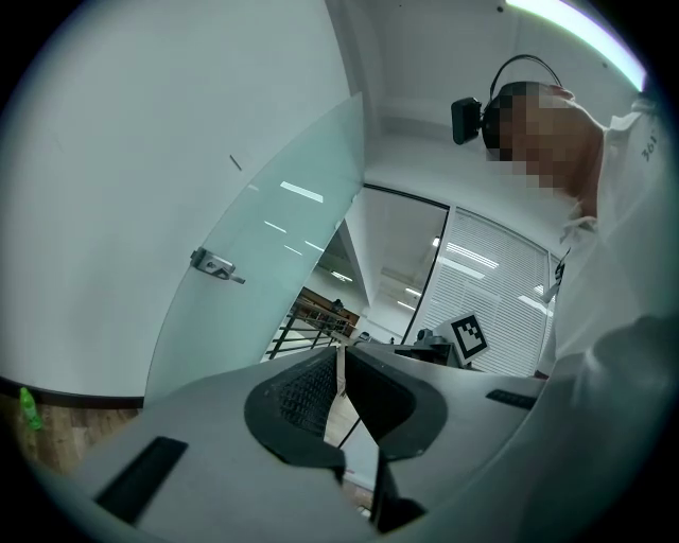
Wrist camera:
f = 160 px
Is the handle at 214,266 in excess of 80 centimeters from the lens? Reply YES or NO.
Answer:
NO.
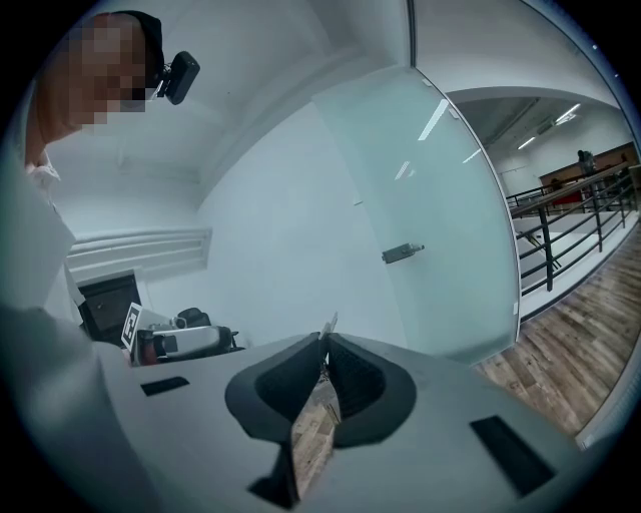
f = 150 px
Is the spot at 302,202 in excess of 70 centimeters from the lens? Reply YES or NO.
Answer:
YES.
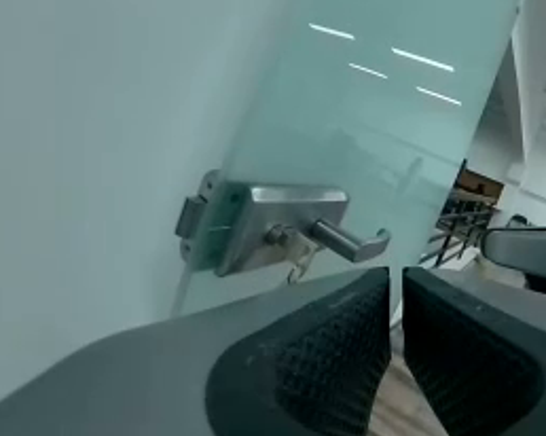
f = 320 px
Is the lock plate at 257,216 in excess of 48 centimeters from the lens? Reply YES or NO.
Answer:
NO.
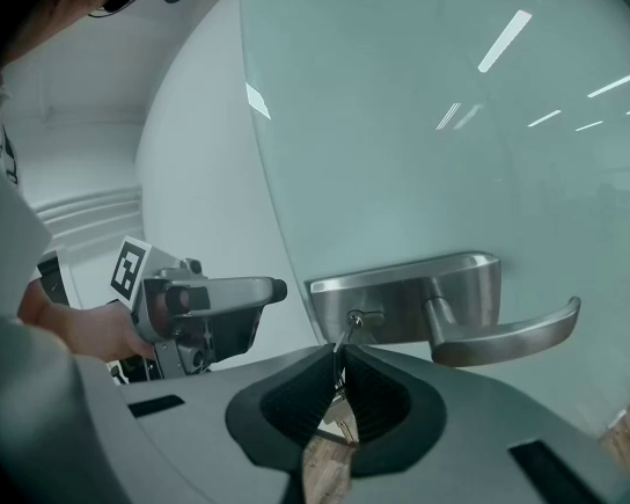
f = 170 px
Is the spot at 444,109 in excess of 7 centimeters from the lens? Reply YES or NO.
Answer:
YES.
